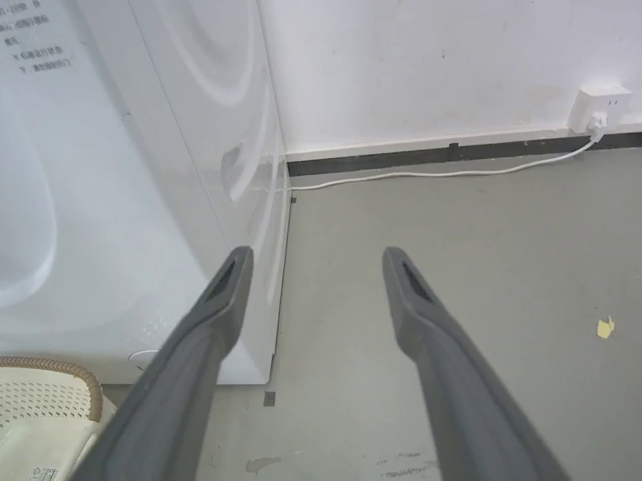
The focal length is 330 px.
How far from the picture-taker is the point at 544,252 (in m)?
0.600

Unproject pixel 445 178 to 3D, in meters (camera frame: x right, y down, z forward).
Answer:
(0.287, -0.144, 0.767)

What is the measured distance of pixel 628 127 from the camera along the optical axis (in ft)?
2.425

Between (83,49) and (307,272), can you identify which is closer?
(83,49)

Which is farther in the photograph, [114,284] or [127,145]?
[114,284]

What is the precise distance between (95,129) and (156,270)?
0.418 ft

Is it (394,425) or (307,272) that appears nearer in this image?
(394,425)

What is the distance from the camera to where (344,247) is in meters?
0.667

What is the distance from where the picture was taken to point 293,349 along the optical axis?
52.5 centimetres

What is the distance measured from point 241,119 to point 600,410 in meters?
0.592

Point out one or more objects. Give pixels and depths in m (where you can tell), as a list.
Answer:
- white cable (450,176)
- socket (600,107): 0.691 m
- washing machine (83,201): 0.217 m
- small yellow scrap (605,328): 0.494 m

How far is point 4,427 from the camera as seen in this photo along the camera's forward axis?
44.7 centimetres

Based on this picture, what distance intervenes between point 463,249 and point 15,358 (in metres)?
0.707

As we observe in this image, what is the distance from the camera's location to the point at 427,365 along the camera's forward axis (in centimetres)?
7.8

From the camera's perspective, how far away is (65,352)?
1.286ft

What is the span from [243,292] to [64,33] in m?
0.160

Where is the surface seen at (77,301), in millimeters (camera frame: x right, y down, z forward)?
(-239, 60, 306)

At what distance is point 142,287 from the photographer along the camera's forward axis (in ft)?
0.940
